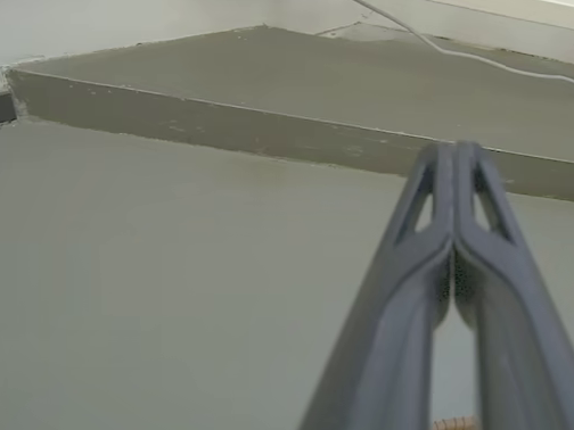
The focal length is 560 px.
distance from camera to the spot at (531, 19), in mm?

686 millimetres

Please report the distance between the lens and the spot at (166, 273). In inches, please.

25.2 inches

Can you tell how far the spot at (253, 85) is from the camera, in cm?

76.9 centimetres

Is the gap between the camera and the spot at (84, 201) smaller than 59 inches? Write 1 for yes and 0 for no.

1

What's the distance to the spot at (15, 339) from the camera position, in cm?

58.5 centimetres

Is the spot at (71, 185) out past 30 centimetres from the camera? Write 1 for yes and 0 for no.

1

